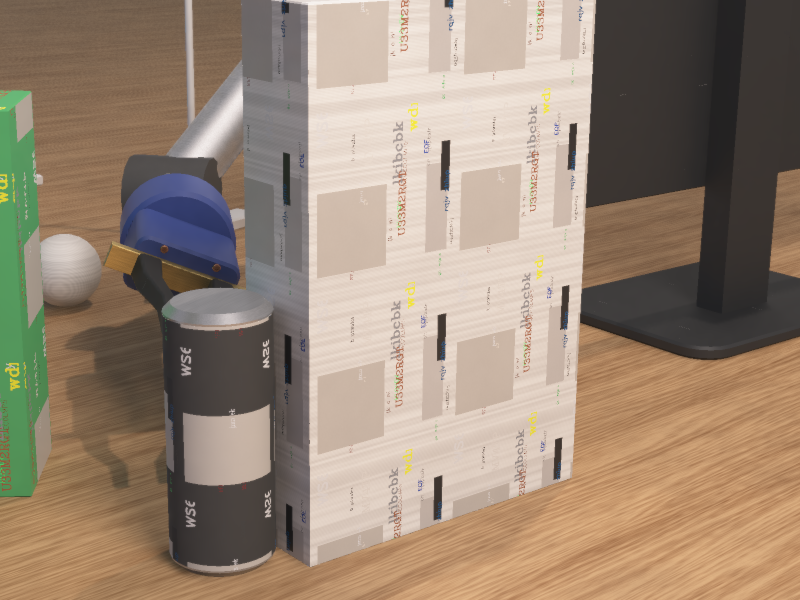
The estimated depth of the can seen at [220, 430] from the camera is 69.3 centimeters.
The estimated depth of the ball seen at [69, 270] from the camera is 112.4 centimeters.
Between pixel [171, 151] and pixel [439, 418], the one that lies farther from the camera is pixel [171, 151].
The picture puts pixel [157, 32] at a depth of 306.8 centimeters.
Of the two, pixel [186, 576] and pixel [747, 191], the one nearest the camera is pixel [186, 576].
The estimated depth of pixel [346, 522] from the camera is 73.7 centimeters.
